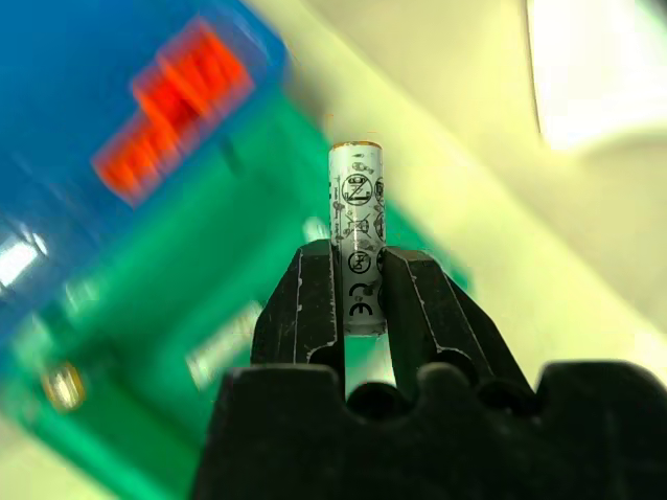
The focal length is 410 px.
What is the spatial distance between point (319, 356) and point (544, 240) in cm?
23.1

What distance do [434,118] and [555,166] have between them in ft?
0.275

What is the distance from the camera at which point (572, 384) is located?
2.30 inches

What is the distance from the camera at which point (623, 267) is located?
0.858 ft

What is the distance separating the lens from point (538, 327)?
0.799ft

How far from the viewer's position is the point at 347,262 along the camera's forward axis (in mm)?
100

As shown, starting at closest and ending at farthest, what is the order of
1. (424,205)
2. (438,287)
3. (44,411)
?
(438,287)
(44,411)
(424,205)

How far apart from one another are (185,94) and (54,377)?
0.128 metres

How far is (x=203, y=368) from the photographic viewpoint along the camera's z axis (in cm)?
20.3

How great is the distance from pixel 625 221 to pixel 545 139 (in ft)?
0.247

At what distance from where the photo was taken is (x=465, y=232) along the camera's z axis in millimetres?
238

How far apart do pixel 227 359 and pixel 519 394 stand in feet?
0.548

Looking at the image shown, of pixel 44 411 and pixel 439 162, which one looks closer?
pixel 44 411

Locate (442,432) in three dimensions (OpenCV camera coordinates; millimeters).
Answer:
(14, 23, 52)

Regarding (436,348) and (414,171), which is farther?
(414,171)

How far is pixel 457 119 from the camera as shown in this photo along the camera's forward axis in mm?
253

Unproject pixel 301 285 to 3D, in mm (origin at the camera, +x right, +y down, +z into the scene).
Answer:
(-6, 7, 77)

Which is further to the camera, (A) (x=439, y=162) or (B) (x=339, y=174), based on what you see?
(A) (x=439, y=162)

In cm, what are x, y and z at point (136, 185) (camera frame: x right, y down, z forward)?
(-9.0, -2.9, 18.7)

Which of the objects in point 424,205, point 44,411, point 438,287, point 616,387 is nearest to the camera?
point 616,387

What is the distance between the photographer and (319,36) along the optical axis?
0.233 meters

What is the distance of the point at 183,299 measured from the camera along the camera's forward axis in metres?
0.198

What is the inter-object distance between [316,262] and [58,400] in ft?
0.453
